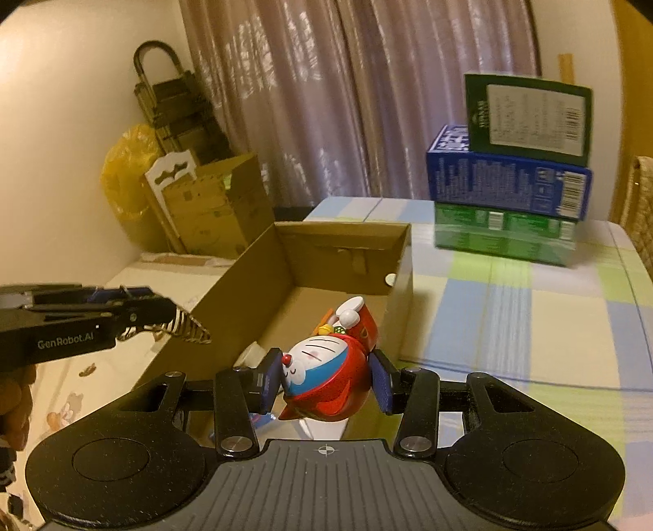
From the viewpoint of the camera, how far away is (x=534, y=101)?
297 mm

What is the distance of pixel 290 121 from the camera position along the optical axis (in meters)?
1.54

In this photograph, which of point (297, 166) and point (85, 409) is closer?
point (85, 409)

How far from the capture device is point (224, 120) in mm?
1702

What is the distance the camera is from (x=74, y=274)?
3.826ft

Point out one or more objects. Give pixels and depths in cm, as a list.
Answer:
- bench (509,310): 39.5 cm
- cat figurine (322,375): 11.6 cm

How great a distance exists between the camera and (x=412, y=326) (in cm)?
42.0

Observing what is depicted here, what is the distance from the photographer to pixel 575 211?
357 millimetres

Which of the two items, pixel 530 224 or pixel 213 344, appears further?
pixel 530 224

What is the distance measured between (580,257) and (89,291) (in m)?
0.71

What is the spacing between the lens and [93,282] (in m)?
1.28

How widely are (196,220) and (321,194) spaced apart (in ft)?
2.72

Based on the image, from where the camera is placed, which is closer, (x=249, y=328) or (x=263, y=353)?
(x=263, y=353)

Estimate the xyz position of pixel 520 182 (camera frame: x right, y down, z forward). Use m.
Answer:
(0.301, -0.155, 0.385)

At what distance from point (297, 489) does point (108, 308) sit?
0.527 feet

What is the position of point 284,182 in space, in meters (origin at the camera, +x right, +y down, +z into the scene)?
(-0.265, -0.629, 1.850)

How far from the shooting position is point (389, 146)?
141.0 centimetres

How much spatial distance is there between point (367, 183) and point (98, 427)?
5.523 feet
